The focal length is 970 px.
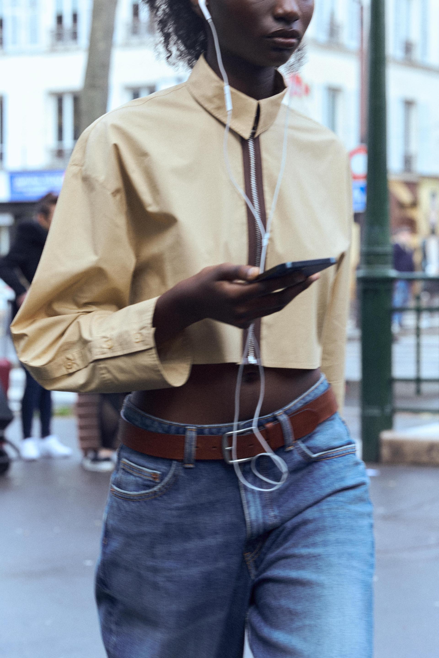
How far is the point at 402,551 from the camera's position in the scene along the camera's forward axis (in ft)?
15.3

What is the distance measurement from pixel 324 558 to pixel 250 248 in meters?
0.56

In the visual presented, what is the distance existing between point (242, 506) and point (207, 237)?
481 mm

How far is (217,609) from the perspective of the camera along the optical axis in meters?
1.71

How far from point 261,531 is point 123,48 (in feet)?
90.2

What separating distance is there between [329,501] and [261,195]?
0.57 m

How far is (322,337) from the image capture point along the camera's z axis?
2049 millimetres

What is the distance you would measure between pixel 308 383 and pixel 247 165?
426mm

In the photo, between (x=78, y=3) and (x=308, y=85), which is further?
(x=78, y=3)

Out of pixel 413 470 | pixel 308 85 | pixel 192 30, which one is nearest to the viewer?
pixel 192 30

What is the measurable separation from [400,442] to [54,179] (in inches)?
865

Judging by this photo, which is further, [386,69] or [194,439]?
[386,69]

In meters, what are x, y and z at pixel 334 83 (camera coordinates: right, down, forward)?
(3.33, -7.13, 28.16)

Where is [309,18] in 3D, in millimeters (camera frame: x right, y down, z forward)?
(170, -588, 1837)

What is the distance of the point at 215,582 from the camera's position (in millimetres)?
1703

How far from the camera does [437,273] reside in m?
28.0

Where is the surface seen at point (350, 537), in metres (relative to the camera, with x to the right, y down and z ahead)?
(0.23, 0.37, 1.70)

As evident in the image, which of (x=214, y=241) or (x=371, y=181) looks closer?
(x=214, y=241)

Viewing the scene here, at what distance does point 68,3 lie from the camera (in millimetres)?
28156

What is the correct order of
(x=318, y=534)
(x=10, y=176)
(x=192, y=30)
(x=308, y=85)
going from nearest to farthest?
1. (x=318, y=534)
2. (x=192, y=30)
3. (x=308, y=85)
4. (x=10, y=176)

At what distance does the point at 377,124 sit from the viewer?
6863 millimetres

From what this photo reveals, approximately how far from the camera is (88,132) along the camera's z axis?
1789 mm

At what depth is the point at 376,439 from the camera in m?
6.72
